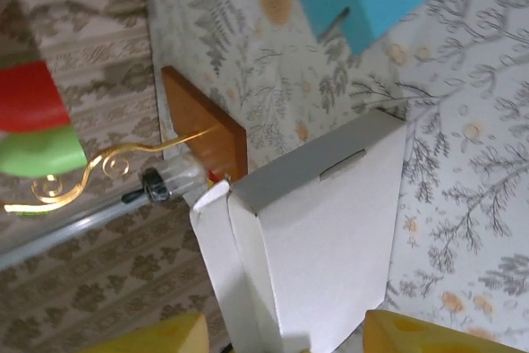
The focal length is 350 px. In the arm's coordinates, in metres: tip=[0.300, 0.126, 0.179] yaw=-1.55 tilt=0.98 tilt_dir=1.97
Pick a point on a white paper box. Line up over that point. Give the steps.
White paper box: pixel (295, 240)
Going straight down, the gripper lands: right of the picture
Error right in the picture ≈ -0.067 m
Error up in the picture ≈ -0.069 m
Picture right, in the arm's axes = (cos(yaw), sin(yaw)) = (cos(-1.55), sin(-1.55)) = (0.021, -1.000)
Picture up, in the arm's axes = (-sin(yaw), cos(yaw)) = (1.000, 0.021)
Move = error right × picture right + error up × picture up = -0.067 × (0.021, -1.000) + (-0.069) × (1.000, 0.021) = (-0.070, 0.066) m
Goal = tip + move = (0.300, 0.126) + (-0.070, 0.066) = (0.230, 0.192) m
Distance to move = √((-0.070)² + 0.066²) = 0.096 m
Already lined up (within 0.02 m)? 0.096 ≥ 0.02, so no
